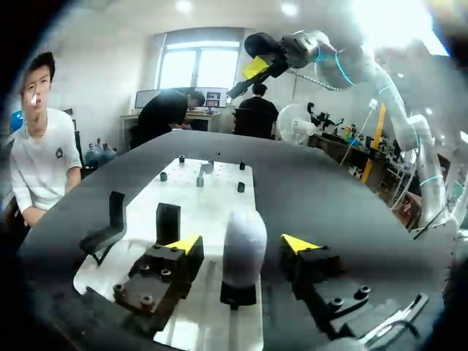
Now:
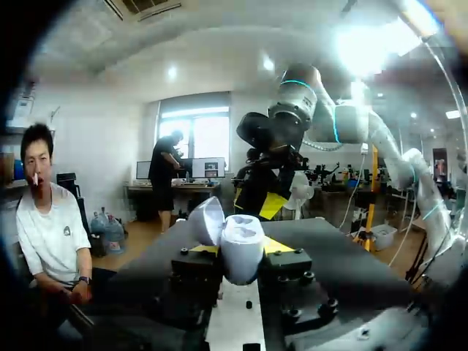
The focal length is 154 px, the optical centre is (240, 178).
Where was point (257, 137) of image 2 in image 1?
moved
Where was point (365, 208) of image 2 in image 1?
[361, 169]
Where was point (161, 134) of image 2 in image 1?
[165, 65]
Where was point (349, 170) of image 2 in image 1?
[352, 130]
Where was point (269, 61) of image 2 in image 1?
[288, 6]
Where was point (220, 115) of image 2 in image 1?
[229, 49]
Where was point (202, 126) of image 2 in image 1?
[208, 58]
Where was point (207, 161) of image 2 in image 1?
[209, 90]
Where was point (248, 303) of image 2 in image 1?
[239, 183]
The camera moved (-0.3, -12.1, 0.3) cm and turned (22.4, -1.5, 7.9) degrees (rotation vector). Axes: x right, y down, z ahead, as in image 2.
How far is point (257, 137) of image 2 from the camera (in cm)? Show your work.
Match in image 1: it moved, so can't triangulate
Depth by eye ≈ 24.7 cm
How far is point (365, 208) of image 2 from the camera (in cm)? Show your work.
Match in image 1: (361, 169)
Lens distortion: too large to triangulate
Depth by eye ≈ 131.6 cm
